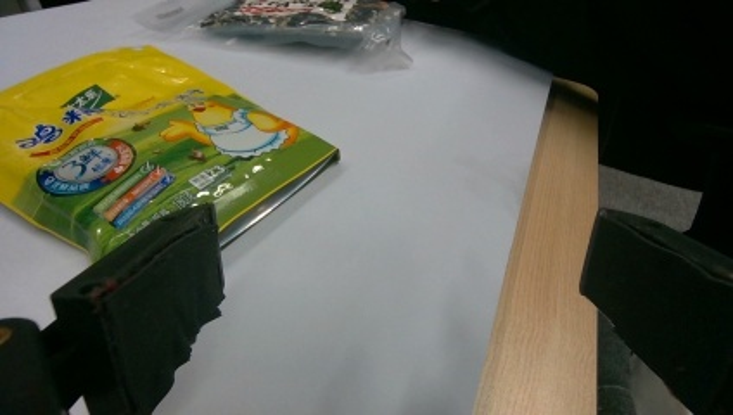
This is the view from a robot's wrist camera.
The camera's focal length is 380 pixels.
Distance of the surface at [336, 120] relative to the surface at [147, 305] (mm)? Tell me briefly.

That's roughly 228 millimetres.

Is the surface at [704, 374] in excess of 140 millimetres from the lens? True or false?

False.

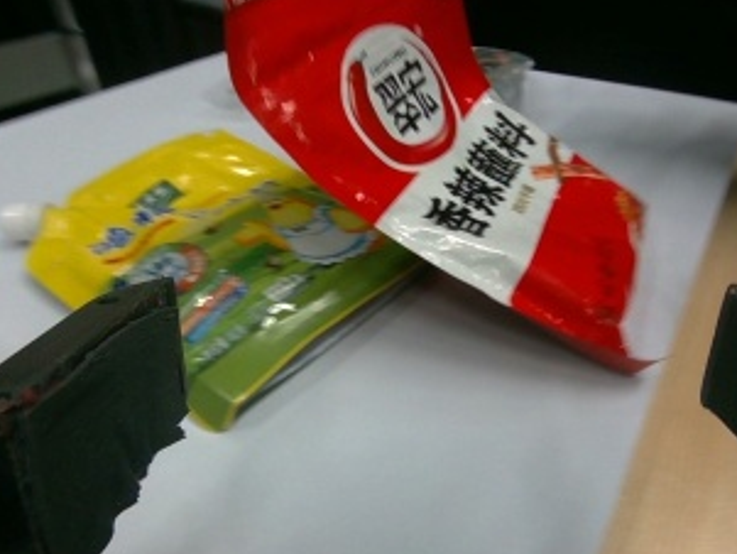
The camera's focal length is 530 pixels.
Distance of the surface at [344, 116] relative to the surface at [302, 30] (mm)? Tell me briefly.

That's roughly 35 millimetres.

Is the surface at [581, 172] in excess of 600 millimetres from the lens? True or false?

False.

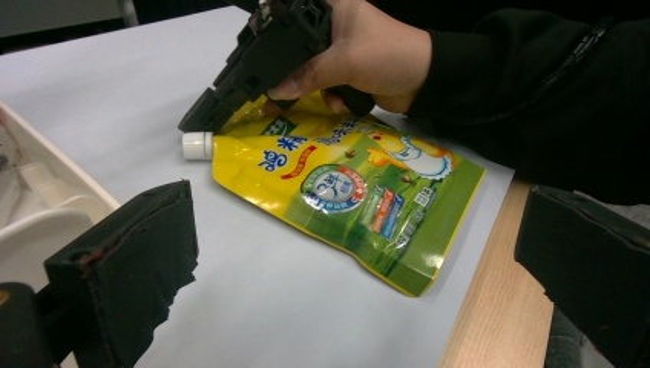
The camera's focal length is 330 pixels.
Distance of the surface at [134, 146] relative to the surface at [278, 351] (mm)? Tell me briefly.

That's roughly 198 millimetres.

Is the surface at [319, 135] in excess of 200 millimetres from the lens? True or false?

True.

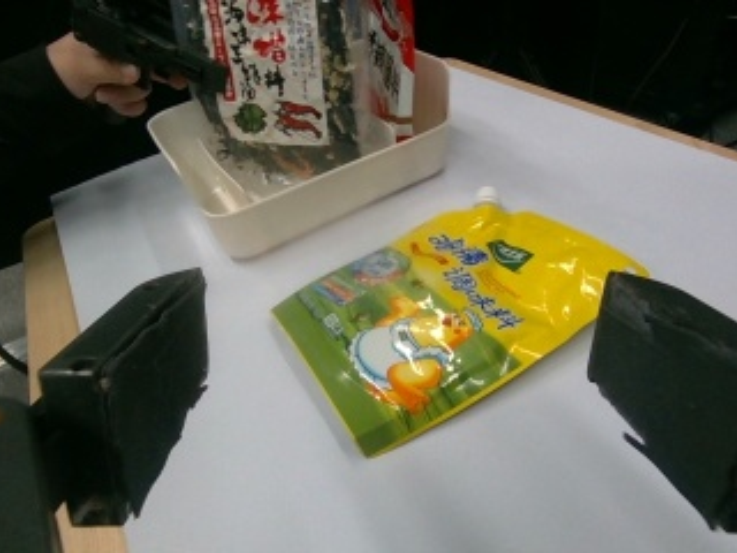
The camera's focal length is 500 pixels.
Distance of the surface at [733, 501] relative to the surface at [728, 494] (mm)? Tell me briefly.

That's roughly 1 millimetre.

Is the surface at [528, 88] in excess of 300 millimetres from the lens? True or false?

True.

